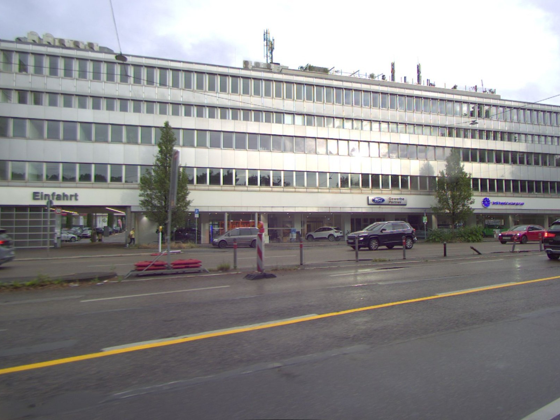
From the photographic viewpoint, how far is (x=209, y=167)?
115 feet

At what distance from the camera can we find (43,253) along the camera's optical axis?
59.7ft

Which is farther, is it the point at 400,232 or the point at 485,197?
the point at 485,197

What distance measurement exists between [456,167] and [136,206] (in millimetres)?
32819

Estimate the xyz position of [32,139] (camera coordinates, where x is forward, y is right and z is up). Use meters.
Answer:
(29.50, -20.91, 5.72)

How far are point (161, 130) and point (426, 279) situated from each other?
26294mm

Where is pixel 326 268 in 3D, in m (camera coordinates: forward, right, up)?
(10.57, 1.43, -1.72)

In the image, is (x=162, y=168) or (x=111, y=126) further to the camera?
(x=111, y=126)

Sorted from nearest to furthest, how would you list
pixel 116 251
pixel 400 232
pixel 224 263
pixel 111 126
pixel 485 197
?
pixel 224 263 → pixel 400 232 → pixel 116 251 → pixel 111 126 → pixel 485 197

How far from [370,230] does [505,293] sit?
13.5 m

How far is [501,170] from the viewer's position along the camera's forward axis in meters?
43.0

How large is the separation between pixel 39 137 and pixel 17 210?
6.19m

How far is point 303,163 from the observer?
35818 millimetres

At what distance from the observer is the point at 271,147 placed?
1388 inches

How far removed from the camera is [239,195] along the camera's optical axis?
3383cm

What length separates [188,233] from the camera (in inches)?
1291

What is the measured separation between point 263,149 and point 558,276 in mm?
28401

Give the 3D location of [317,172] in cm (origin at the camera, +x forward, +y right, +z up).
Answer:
(3850, 426, 400)

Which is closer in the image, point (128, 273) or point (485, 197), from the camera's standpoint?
point (128, 273)

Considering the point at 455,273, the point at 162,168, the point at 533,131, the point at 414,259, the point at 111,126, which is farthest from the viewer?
the point at 533,131

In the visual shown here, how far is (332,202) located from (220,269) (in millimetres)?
27490

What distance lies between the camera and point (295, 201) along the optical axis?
35352 mm

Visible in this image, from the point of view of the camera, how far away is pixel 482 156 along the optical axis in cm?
4402
